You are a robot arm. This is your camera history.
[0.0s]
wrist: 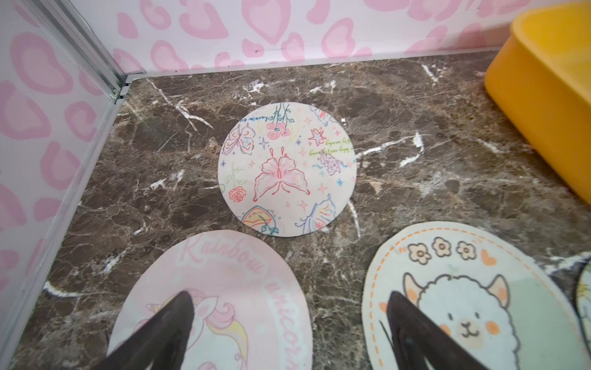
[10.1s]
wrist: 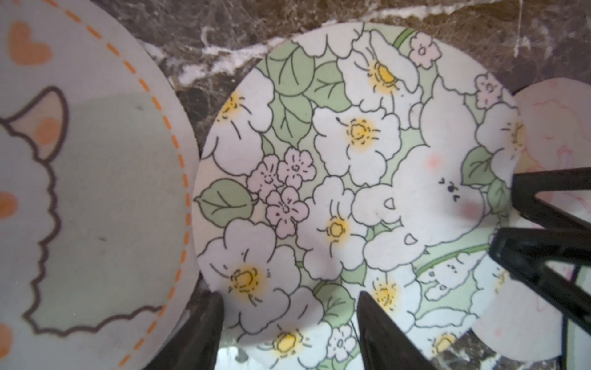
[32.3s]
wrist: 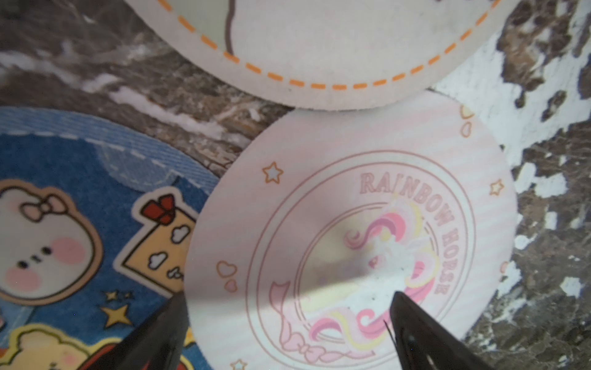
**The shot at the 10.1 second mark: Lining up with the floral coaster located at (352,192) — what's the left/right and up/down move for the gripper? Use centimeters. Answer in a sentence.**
To aim the arm at the floral coaster located at (352,192), jog it 3.1 centimetres right and 3.7 centimetres up.

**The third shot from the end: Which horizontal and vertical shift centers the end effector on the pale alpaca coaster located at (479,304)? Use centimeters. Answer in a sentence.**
Aligning the claw with the pale alpaca coaster located at (479,304) in the gripper's frame takes 16.7 centimetres right and 8.3 centimetres down.

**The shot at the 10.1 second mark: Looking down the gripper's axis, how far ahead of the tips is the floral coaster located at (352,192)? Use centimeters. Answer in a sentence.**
The remaining forward travel before the fingers are even with the floral coaster located at (352,192) is 3.0 centimetres.

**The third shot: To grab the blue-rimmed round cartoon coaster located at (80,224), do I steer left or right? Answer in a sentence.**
Horizontally, the blue-rimmed round cartoon coaster located at (80,224) is offset from the gripper to the left.

